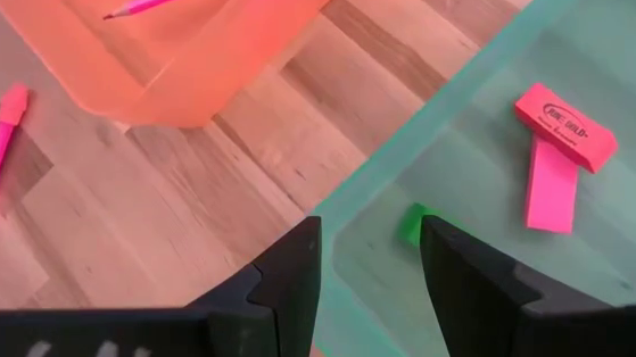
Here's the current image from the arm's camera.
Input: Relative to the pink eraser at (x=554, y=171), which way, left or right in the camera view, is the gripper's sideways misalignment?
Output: left
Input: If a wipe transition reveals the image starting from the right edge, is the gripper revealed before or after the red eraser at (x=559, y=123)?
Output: after
